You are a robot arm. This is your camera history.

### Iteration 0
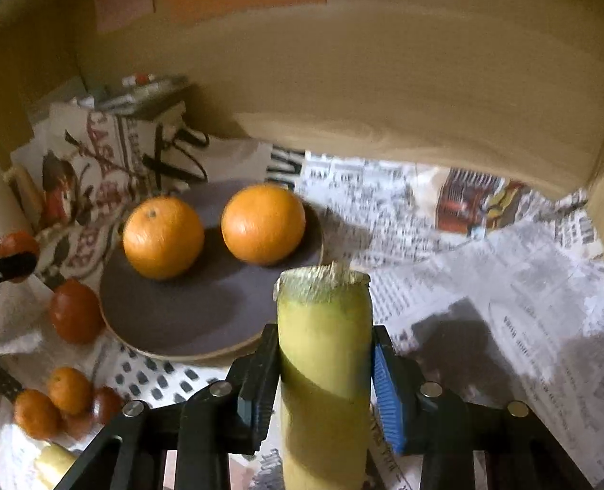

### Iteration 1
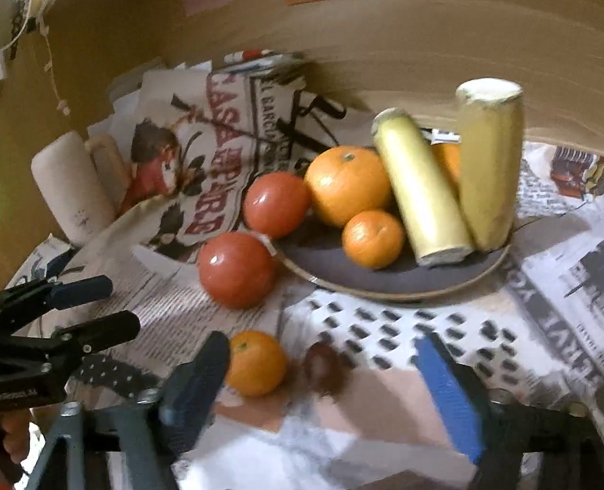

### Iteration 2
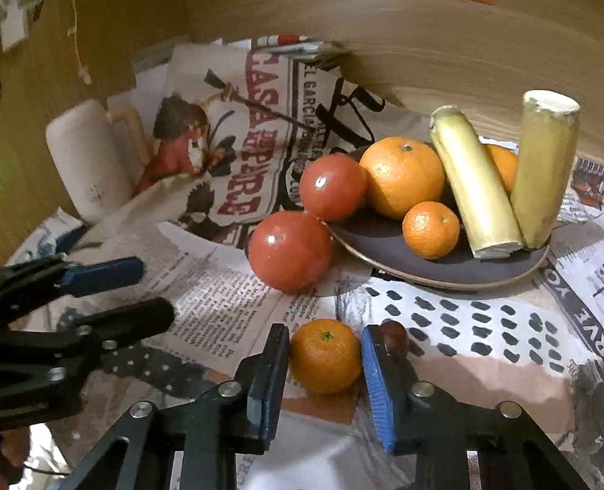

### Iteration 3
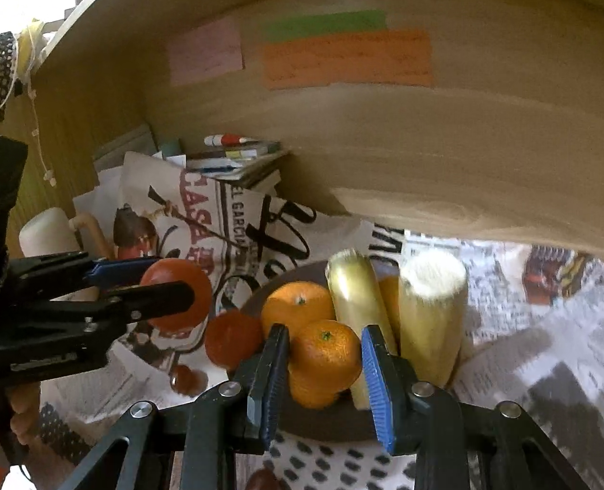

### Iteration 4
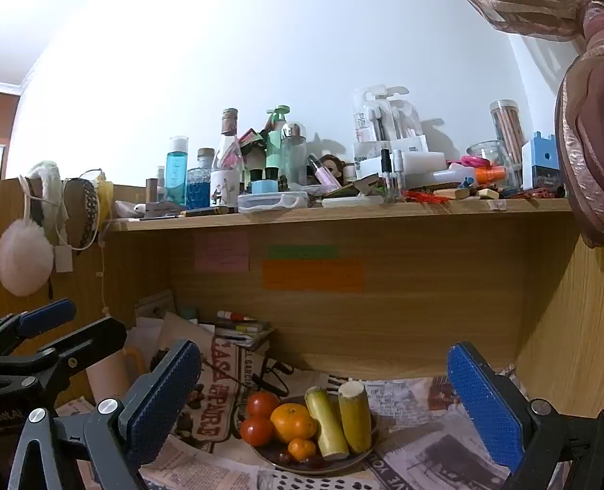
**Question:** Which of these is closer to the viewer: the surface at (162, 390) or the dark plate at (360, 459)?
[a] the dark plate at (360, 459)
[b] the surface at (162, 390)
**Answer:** [b] the surface at (162, 390)

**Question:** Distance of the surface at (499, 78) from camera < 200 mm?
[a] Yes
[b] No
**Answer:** [b] No

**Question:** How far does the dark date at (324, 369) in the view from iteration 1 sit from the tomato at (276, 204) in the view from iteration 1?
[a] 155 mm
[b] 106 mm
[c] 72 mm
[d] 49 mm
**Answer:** [b] 106 mm

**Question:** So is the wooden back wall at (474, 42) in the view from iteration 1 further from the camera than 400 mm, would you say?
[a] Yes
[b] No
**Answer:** [b] No

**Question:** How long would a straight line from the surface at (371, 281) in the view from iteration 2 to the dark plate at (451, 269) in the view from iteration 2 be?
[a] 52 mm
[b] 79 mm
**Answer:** [a] 52 mm

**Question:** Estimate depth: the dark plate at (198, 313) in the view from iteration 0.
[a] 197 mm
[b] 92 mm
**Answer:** [a] 197 mm

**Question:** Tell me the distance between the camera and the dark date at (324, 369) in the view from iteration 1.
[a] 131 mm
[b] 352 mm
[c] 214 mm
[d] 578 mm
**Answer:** [a] 131 mm

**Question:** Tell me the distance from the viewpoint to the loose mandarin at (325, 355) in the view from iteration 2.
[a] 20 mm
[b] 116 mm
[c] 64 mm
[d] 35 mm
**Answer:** [b] 116 mm

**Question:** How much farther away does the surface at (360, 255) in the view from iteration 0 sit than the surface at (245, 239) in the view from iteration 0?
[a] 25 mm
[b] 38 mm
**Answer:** [b] 38 mm

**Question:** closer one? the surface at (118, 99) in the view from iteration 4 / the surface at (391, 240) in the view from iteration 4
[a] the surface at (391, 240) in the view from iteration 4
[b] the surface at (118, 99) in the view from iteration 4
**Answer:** [a] the surface at (391, 240) in the view from iteration 4

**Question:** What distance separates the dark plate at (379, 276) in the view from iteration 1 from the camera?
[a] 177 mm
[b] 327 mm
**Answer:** [a] 177 mm

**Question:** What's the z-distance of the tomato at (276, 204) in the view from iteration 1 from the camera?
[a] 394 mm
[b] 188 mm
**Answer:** [b] 188 mm

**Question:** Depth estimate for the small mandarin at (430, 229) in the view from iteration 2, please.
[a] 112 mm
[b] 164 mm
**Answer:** [b] 164 mm

